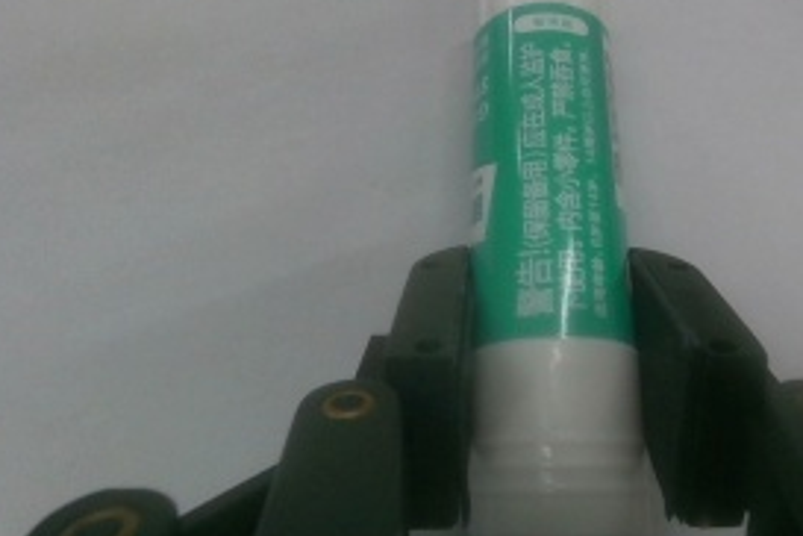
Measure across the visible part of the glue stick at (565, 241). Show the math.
Actual size: about 2.0 cm
Endpoints: (472, 241), (625, 241)
Size in the image = 625 - 472 = 153 px
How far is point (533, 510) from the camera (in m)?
0.076
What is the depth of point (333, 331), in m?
0.111
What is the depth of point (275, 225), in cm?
11.6
